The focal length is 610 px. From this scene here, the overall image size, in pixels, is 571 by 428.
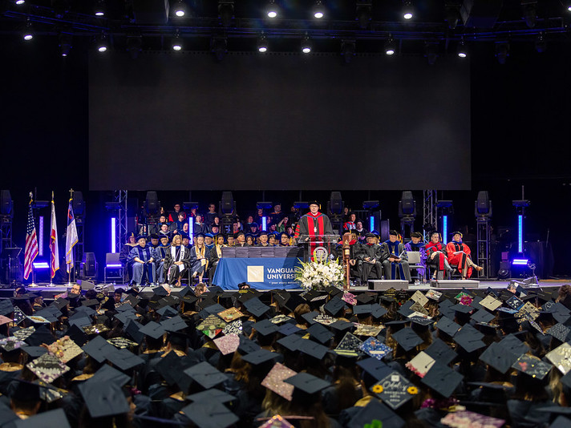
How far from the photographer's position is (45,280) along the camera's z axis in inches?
543

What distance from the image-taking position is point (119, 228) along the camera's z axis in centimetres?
1361

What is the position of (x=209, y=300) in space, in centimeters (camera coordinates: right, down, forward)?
(-84, 95, 671)

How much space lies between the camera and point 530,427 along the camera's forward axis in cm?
299

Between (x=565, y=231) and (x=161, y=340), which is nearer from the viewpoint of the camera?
(x=161, y=340)

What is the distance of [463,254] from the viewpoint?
11.8 meters

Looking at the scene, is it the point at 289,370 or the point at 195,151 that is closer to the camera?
the point at 289,370

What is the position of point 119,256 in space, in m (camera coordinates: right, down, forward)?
(-3.49, 0.90, 12.79)

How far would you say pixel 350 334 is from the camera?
179 inches

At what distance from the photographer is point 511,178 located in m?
14.8

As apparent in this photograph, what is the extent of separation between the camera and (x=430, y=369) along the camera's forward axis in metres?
3.76

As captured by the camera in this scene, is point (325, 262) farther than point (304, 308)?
Yes

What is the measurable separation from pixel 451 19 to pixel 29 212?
9.51 metres

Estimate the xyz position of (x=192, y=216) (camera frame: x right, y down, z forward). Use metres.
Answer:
(-2.18, 0.05, 14.27)

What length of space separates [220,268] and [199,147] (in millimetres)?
3464

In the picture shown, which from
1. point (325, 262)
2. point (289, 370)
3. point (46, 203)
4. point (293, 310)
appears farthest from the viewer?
point (46, 203)

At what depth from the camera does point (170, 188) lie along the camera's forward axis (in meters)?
13.1

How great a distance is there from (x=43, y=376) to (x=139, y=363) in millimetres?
608

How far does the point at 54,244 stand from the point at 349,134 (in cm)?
665

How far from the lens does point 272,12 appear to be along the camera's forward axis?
11157 mm

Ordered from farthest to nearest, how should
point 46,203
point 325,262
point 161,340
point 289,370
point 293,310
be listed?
point 46,203, point 325,262, point 293,310, point 161,340, point 289,370

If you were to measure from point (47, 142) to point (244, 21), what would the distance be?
558 centimetres

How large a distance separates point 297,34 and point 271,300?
707 centimetres
